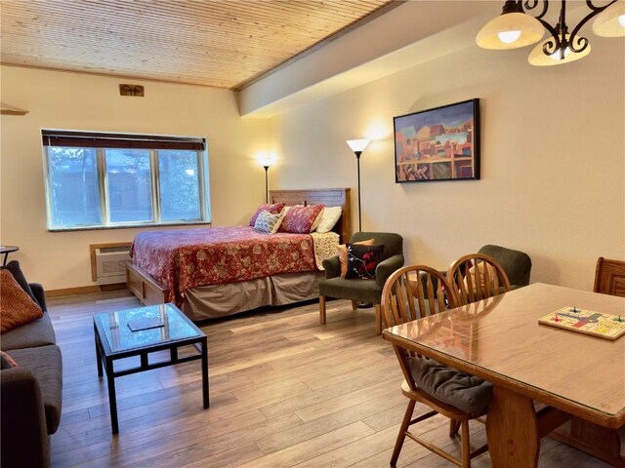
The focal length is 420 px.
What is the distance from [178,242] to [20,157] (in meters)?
2.51

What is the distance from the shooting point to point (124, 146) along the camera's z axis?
5574 millimetres

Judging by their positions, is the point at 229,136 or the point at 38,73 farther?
the point at 229,136

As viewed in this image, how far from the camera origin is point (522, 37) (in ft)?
5.60

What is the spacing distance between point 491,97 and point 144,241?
3759 mm

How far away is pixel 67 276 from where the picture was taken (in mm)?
5262

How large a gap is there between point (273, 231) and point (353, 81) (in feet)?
6.04

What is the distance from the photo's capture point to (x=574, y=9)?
266 cm

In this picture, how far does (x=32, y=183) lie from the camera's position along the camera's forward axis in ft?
16.5

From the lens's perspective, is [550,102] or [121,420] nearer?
[121,420]

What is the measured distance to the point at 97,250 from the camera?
540 centimetres

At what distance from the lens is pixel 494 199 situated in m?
3.32

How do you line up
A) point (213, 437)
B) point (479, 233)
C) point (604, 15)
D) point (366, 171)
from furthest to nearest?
point (366, 171) > point (479, 233) > point (213, 437) > point (604, 15)

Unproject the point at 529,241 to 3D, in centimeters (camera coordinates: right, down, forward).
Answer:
(161, 5, 309)

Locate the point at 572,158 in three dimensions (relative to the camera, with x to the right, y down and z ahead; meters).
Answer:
(1.74, -0.51, 2.79)

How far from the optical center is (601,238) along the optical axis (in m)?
2.68

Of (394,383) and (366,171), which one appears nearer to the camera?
(394,383)

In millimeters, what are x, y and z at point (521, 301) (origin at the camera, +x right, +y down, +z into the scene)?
(962, 312, 1918)

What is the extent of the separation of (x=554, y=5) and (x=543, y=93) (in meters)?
0.56

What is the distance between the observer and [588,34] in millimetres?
2633

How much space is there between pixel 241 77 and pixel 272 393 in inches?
172

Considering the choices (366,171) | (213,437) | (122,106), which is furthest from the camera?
(122,106)

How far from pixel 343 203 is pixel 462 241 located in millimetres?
1592
